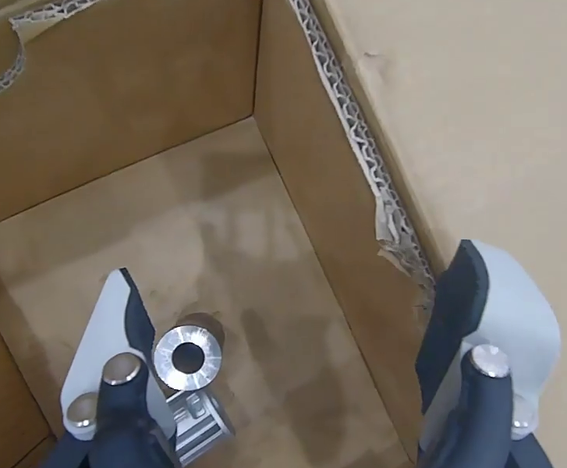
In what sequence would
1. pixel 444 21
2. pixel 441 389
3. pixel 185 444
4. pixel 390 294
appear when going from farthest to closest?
pixel 185 444 → pixel 390 294 → pixel 444 21 → pixel 441 389

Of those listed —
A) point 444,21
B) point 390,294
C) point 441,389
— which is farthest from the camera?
point 390,294

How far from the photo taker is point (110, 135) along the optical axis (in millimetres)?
221

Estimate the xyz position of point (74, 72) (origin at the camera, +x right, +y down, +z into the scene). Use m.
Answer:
(-0.086, -0.064, 0.157)

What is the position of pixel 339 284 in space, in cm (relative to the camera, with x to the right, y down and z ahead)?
(3.6, 3.9, 25.4)

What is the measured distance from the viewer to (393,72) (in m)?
0.13

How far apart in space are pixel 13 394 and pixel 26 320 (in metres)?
0.05

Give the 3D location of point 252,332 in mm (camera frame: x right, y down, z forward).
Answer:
(-25, 77, 276)

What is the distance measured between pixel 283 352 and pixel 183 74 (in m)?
0.20

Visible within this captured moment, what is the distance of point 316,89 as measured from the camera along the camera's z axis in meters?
0.15

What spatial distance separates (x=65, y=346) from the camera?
26.3 centimetres

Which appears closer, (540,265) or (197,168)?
(540,265)

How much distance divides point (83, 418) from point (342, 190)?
0.413 feet

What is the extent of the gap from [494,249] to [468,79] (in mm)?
73

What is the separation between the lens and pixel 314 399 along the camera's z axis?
279 millimetres

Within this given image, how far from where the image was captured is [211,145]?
0.28 meters

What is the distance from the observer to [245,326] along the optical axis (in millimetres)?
276

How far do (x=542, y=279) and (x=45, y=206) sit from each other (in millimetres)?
294

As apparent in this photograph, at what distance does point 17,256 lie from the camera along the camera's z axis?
10.31 inches

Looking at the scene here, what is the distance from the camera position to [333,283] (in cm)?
27.2

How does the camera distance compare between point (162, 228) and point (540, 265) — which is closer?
point (540, 265)

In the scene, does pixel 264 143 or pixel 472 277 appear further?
pixel 264 143

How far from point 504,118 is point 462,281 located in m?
0.08
